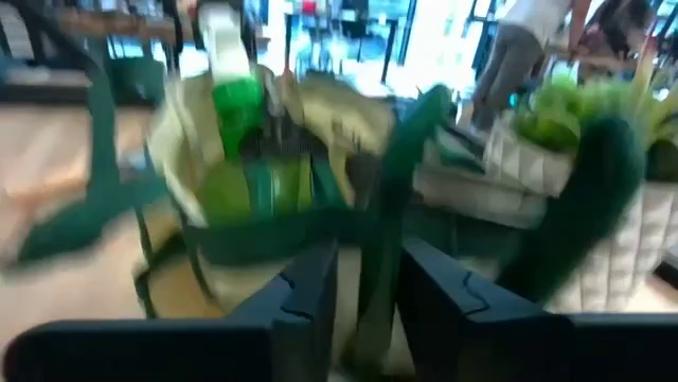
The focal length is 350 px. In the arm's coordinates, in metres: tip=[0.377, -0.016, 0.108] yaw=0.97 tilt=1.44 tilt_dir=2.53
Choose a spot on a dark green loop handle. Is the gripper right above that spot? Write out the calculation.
Dark green loop handle: at (384, 229)
Going straight down, the gripper lands at: (369, 248)
Offset right in the image ≈ 0.002 m
Offset up in the image ≈ -0.010 m, ignoring height (the point only appears above the landing spot because of the viewpoint)
Image right, in the arm's axes = (cos(yaw), sin(yaw)) = (cos(0.97), sin(0.97)) = (0.565, 0.825)
Image up, in the arm's axes = (-sin(yaw), cos(yaw)) = (-0.825, 0.565)
Move = offset right × image right + offset up × image up = 0.002 × (0.565, 0.825) + (-0.010) × (-0.825, 0.565) = (0.009, -0.004) m
Target = tip + move = (0.377, -0.016) + (0.009, -0.004) = (0.386, -0.020) m
Distance to move = √(0.009² + (-0.004)²) = 0.010 m
Lined up (within 0.02 m)? 0.010 < 0.02, so yes
